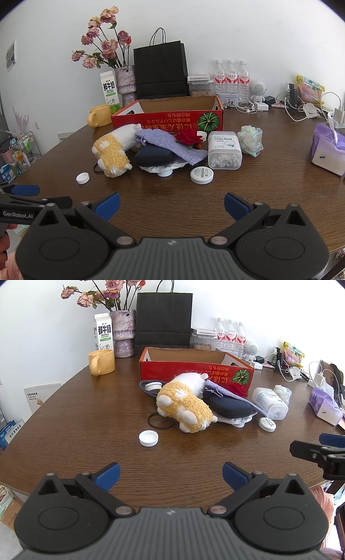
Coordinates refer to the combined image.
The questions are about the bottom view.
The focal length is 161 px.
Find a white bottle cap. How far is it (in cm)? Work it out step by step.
Pixel: (148, 438)
Endpoints: (138, 438), (158, 438)
Size in the image = 158 - 138 = 20 px
Real size ≈ 3.1 cm
Distance = focal length × real size / size in the image = 161 × 3.1 / 20 = 25.0 cm
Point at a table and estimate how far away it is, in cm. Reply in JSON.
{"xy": [76, 409], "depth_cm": 32.4}
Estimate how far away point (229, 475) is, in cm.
11.8
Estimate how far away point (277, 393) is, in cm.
35.1
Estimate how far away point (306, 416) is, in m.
0.351
